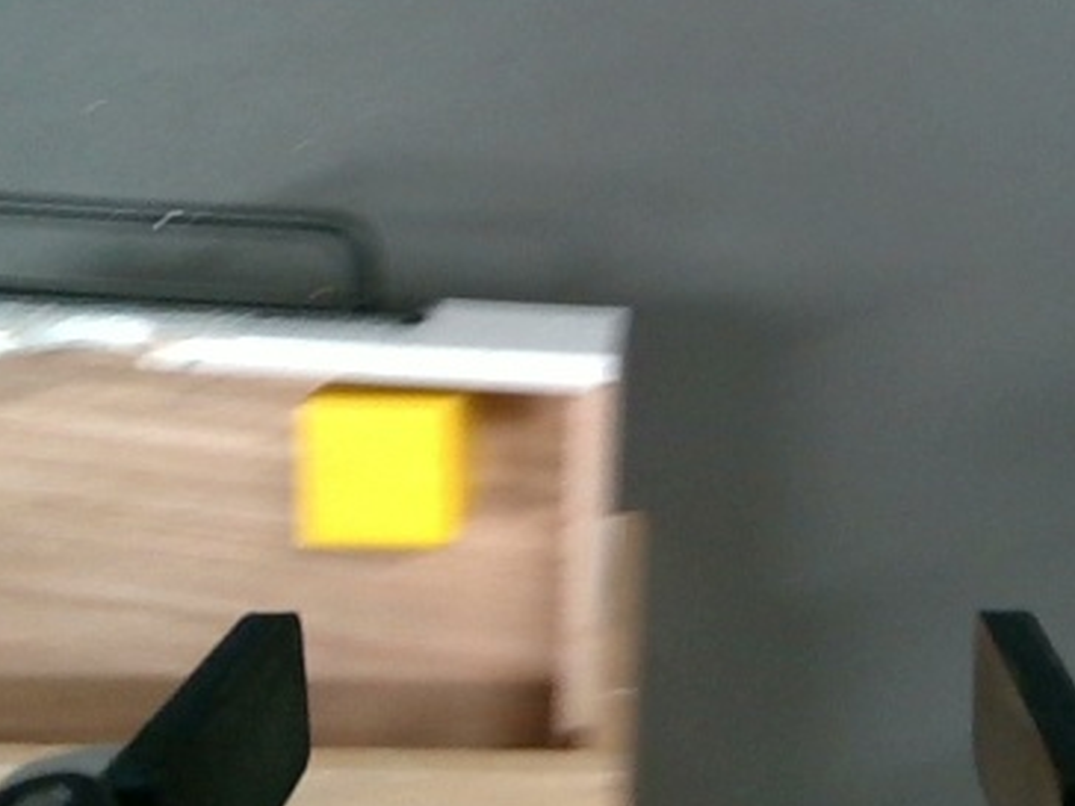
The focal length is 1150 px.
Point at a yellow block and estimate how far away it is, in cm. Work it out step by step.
Position in the image: (379, 453)
Edges: (299, 467), (468, 467)
Apparent size = 468 − 299 = 169 px
Physical size ≈ 5.5 cm
Depth = focal length × physical size / apparent size = 1150 × 5.5 / 169 = 37.4 cm
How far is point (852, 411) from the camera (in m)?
0.544
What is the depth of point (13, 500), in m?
0.407
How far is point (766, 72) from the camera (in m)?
0.516
